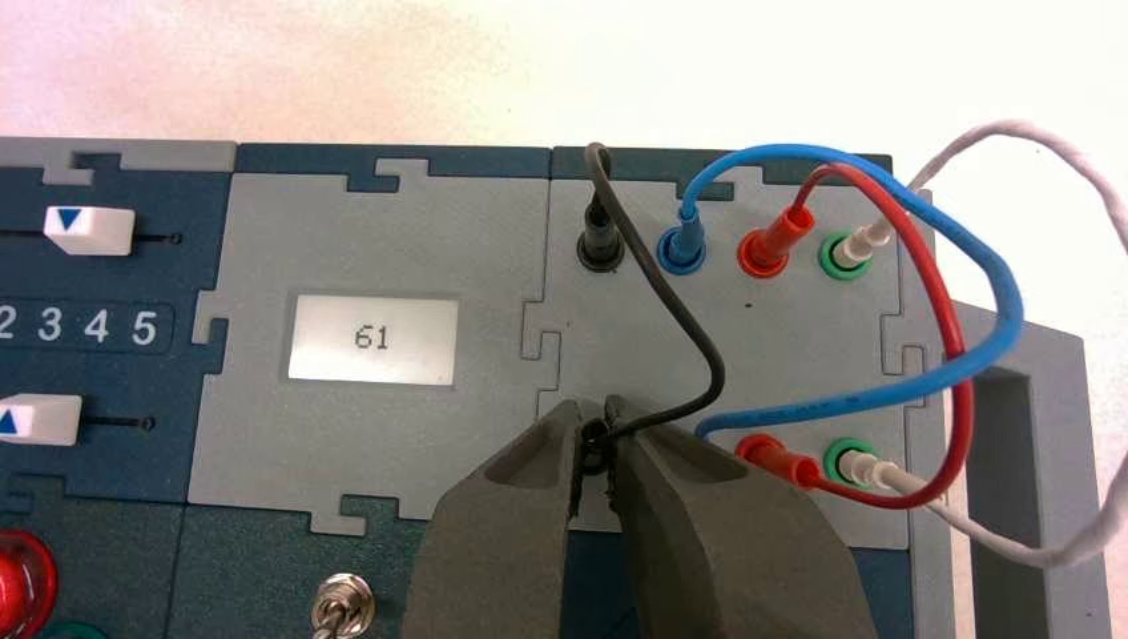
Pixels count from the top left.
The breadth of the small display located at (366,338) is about 2.5 centimetres.
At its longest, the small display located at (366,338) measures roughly 5.0 centimetres.
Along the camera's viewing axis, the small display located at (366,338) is 16.9 centimetres out.
